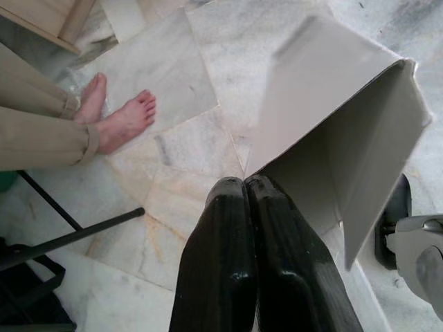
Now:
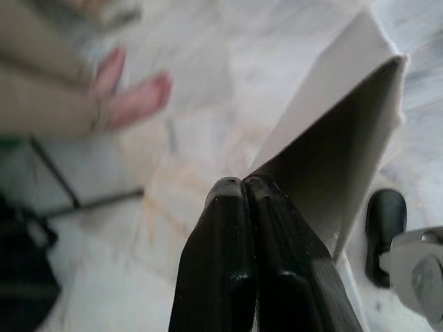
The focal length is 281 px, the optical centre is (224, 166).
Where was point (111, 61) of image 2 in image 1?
[92, 86]
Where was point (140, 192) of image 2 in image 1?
[140, 211]
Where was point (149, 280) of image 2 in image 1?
[162, 297]
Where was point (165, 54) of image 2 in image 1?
[145, 72]
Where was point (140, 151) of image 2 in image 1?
[134, 170]
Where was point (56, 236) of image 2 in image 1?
[62, 268]
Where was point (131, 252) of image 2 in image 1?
[140, 272]
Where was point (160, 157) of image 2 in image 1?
[155, 172]
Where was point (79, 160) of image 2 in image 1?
[75, 189]
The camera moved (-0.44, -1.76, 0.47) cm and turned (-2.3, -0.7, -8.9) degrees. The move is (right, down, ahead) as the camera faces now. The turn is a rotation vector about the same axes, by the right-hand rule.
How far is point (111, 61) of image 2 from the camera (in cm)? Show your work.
Match in image 1: (92, 86)
Lens distortion: small
With the camera's turn undone = (92, 86) rotated by (2.3, 0.7, 8.9) degrees = (109, 55)
Shift in y = 55 - 61 = -6 px, too small to triangulate
Depth: about 83.2 cm
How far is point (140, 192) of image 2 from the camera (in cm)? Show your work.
Match in image 1: (140, 211)
Lens distortion: small
With the camera's turn undone = (140, 211) rotated by (2.3, 0.7, 8.9) degrees = (139, 186)
Shift in y = 186 - 192 = -6 px, too small to triangulate
Depth: about 80.9 cm
